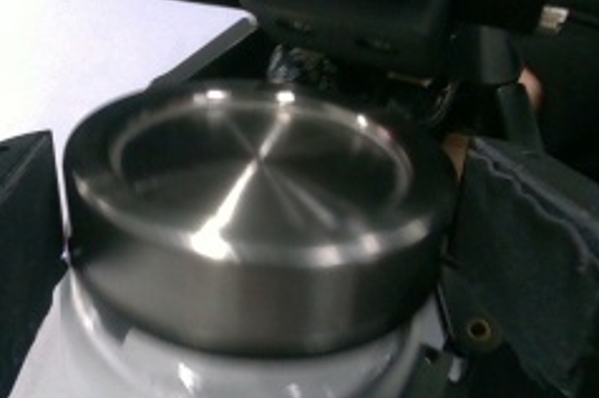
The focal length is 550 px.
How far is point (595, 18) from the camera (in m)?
0.24
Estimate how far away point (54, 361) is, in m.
0.26
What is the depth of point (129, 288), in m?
0.09
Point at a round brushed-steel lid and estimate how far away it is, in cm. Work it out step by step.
Pixel: (257, 207)
Edges: (71, 217), (446, 217)
Span in pixels = 446 - 71 = 375 px
Physical span ≈ 6.1 cm
Distance = focal length × physical span / span in pixels = 550 × 6.1 / 375 = 8.9 cm
